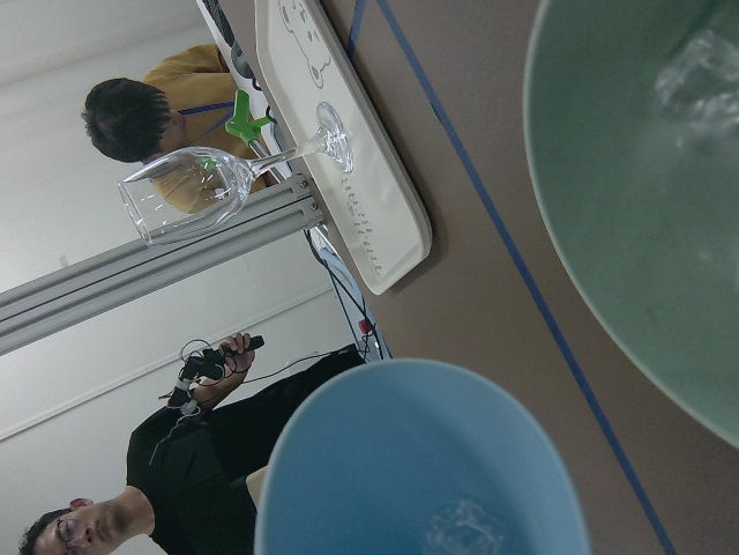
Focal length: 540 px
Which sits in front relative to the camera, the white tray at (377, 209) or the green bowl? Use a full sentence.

Between the white tray at (377, 209) and the green bowl, the one more in the foreground is the green bowl.

